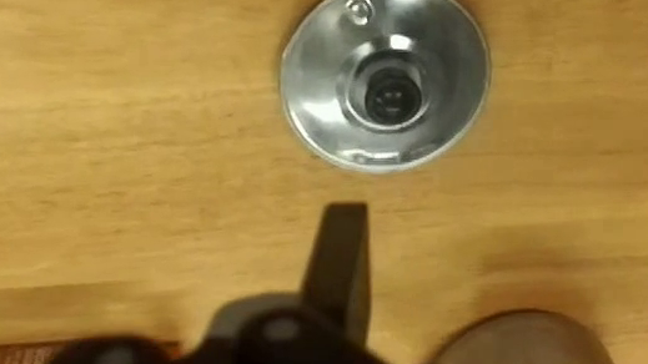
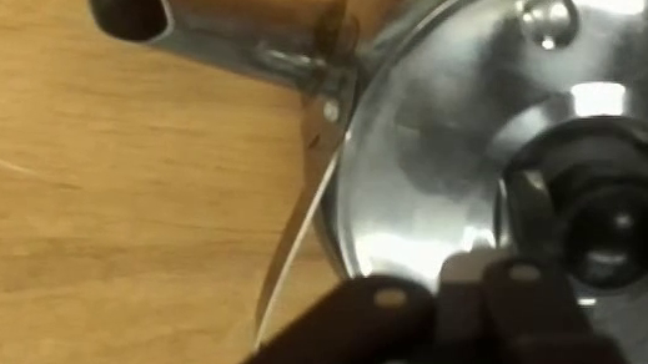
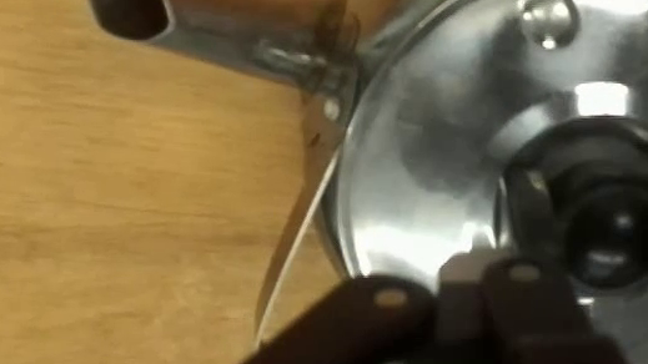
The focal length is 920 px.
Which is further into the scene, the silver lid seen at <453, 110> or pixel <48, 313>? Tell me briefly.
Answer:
Pixel <48, 313>.
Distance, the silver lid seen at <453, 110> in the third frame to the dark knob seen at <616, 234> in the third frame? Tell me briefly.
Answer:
That's roughly 3.7cm.
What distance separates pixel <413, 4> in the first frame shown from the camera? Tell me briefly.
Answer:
The camera is 39.0cm from pixel <413, 4> in the first frame shown.
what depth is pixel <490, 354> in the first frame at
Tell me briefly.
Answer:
The camera is 48.0cm from pixel <490, 354> in the first frame.
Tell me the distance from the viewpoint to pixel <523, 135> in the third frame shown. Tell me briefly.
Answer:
I'd estimate 16.8cm.
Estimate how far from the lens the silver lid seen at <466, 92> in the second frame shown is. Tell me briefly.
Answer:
That's 16.6cm.
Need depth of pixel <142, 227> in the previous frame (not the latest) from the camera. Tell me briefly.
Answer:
Looks like 26.4cm.
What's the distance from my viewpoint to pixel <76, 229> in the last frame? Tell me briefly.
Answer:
Depth: 26.4cm.
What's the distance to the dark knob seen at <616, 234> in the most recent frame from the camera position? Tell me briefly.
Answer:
It's about 15.6cm away.
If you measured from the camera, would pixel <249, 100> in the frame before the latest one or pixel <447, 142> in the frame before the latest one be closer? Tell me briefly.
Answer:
Pixel <447, 142> in the frame before the latest one, it seems.
